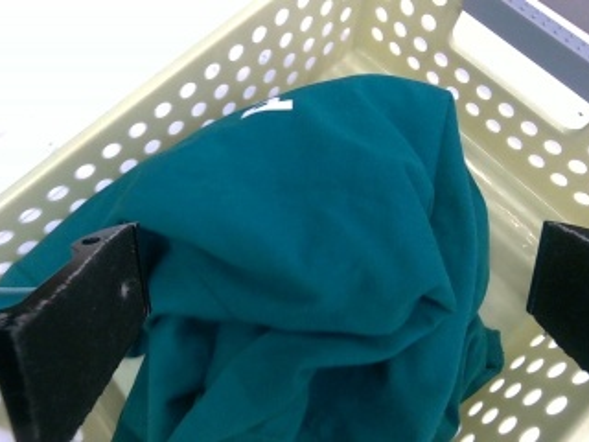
Estimate the distance from the camera to the spot at pixel (177, 260). I need it in centimetres. 15.5 cm
closer one? the garment at pixel (310, 229) / the spot at pixel (85, 181) The garment at pixel (310, 229)
Estimate the distance from the camera to the spot at pixel (398, 424). I need it in centimetres. 15.3 cm
